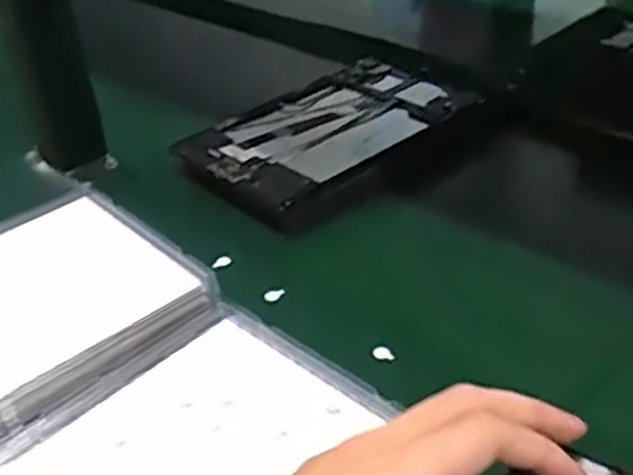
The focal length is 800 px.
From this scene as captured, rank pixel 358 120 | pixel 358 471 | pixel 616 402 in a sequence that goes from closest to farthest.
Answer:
pixel 358 471 → pixel 616 402 → pixel 358 120

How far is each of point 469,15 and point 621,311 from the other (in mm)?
769

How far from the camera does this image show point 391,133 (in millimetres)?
663

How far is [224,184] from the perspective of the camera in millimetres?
607

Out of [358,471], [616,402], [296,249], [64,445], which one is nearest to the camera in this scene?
[358,471]

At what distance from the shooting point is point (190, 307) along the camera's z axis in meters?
0.481

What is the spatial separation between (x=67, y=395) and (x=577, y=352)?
293 millimetres

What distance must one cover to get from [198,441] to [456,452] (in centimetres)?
17.5

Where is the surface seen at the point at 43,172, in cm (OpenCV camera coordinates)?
(-23.4, -5.6, 68.2)

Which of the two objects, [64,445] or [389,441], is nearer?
[389,441]

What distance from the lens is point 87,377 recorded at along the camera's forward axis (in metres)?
0.432

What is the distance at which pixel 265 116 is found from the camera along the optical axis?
70.5cm

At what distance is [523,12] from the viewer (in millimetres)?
1077

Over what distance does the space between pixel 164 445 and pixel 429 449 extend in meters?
0.180

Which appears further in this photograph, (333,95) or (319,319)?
(333,95)

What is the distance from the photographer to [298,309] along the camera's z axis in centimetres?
51.4

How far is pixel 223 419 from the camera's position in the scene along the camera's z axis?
41.1 centimetres

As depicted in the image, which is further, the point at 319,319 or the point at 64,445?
the point at 319,319

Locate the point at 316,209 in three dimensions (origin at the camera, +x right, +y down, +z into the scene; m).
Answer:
(0.000, -0.021, 0.583)

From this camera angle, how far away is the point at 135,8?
0.984m

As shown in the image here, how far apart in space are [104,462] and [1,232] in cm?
22.5

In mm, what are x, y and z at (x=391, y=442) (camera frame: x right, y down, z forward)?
(26, 70, 273)

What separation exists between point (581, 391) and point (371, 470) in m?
0.234
